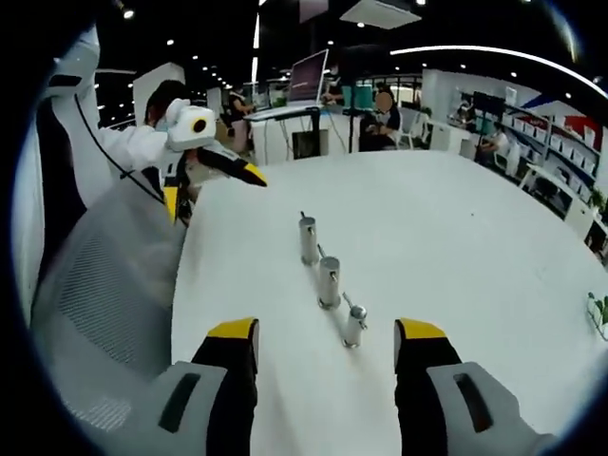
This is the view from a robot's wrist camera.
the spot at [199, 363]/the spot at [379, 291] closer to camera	the spot at [199, 363]
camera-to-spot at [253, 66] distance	356.4 centimetres
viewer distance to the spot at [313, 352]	17.2 centimetres
